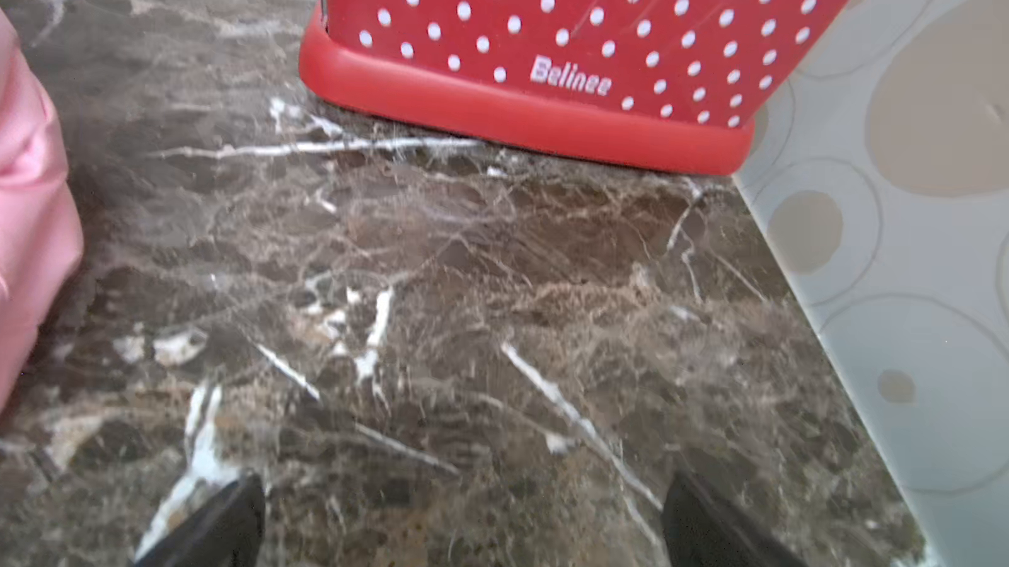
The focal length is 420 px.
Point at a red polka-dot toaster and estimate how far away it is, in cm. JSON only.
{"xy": [582, 1], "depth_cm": 19.9}
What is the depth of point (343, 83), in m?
0.225
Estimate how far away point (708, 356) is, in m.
0.214
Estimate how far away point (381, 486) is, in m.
0.147
